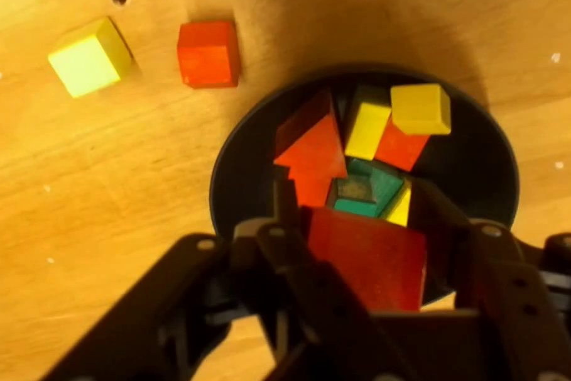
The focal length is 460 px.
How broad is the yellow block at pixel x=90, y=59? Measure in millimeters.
42 mm
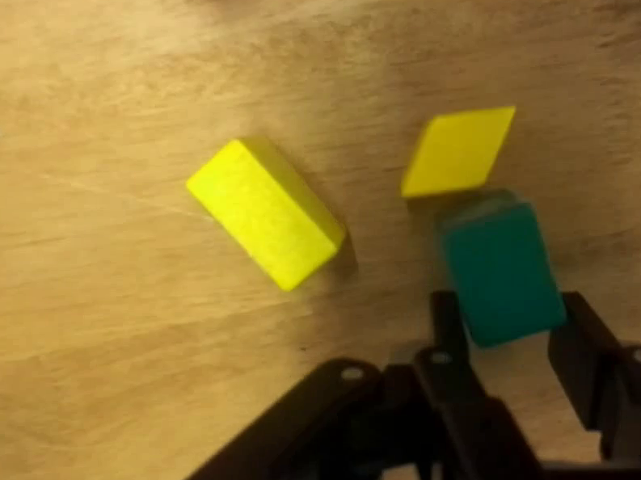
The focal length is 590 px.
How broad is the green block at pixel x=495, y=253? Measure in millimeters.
24 mm
